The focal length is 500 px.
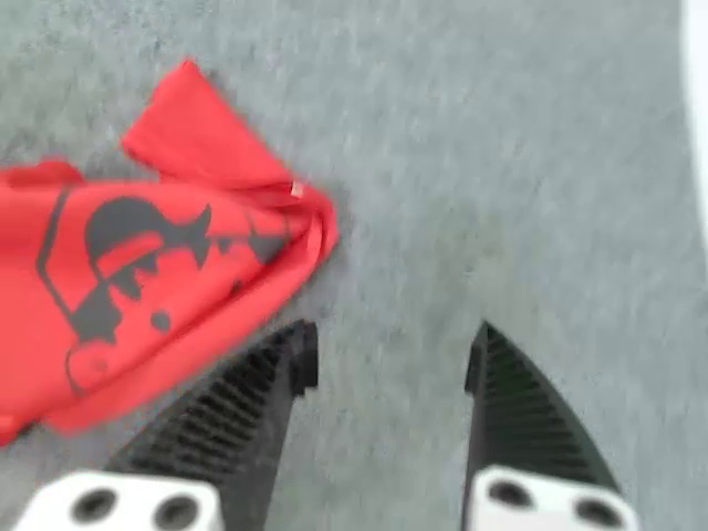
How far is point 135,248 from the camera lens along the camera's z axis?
241 millimetres

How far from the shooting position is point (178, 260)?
25.2 cm

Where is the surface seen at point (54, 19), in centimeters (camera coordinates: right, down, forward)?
(-17.0, -13.9, 29.1)

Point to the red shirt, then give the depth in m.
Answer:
[143,277], 0.245 m

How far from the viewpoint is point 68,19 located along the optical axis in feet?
0.960

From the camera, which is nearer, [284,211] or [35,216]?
[35,216]

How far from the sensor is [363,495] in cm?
30.2

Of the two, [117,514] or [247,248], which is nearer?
[117,514]

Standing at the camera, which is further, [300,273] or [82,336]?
[300,273]

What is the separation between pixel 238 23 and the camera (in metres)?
0.325

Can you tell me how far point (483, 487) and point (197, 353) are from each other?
20.9cm

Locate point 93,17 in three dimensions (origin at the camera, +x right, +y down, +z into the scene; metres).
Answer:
(-0.151, -0.143, 0.298)

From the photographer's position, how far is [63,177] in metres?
0.260

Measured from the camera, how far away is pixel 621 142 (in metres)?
0.406

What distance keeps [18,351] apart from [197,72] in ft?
0.573

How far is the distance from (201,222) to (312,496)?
17.0 centimetres

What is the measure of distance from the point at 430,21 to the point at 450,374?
254mm

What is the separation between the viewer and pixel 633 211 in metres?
0.400
